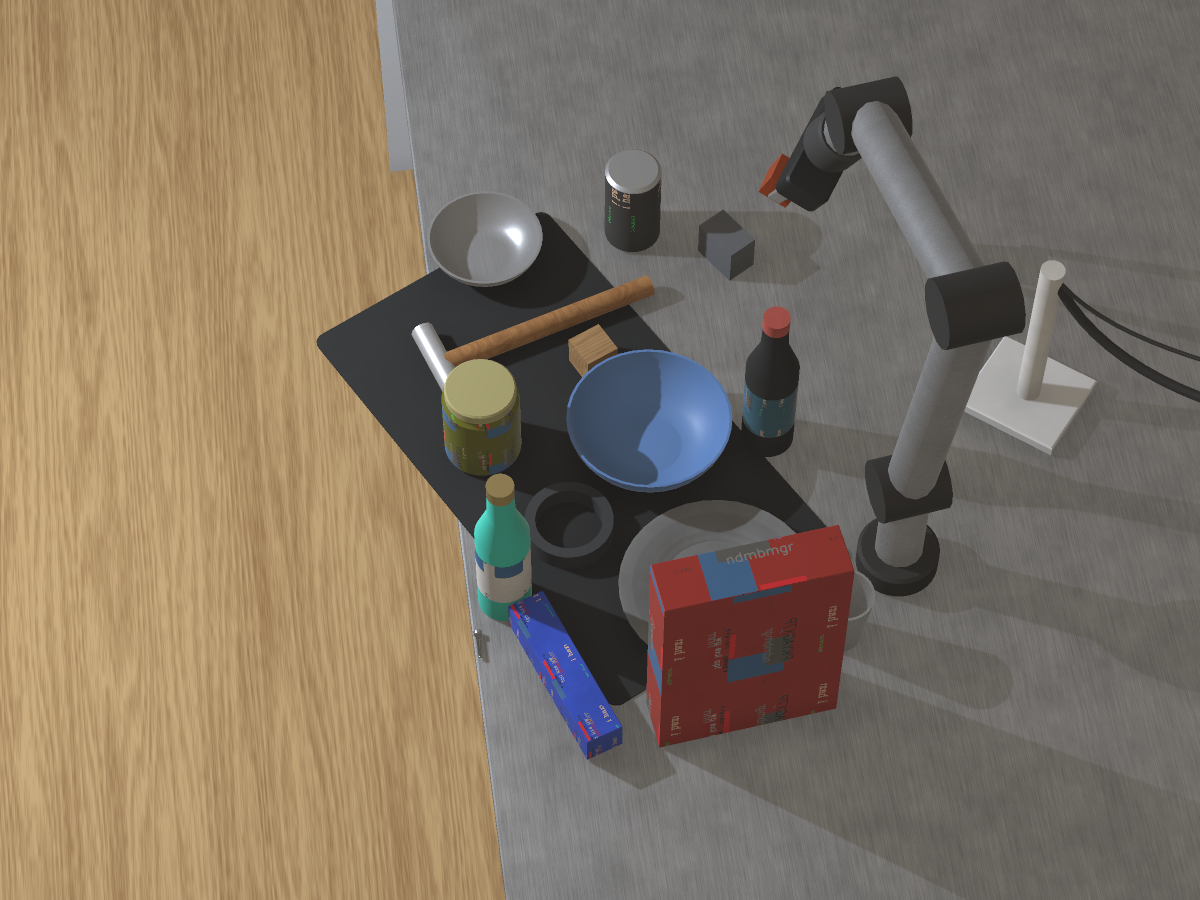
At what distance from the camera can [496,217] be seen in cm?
377.1

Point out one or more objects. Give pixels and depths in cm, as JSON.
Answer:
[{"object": "can", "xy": [632, 200], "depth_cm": 367.5}, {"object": "block", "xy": [726, 245], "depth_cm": 370.9}]

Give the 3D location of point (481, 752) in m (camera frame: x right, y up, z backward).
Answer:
(-0.163, -0.415, -4.336)

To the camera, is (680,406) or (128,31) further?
(128,31)

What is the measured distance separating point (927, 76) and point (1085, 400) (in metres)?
0.515

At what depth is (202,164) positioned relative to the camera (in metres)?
4.897

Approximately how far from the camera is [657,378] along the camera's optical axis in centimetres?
362.9

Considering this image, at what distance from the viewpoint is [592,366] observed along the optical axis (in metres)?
3.633

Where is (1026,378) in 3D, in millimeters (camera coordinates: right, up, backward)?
(486, 81, -3597)

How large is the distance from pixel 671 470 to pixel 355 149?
4.882ft

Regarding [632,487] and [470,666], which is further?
[470,666]

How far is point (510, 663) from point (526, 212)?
593mm

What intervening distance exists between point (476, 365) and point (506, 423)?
0.245 feet

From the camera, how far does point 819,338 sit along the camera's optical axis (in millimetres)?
3697

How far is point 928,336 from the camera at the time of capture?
369.8 centimetres

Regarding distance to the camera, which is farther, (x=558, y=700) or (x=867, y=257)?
(x=867, y=257)

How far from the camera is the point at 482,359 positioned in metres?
3.533

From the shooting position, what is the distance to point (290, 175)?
4.885 meters
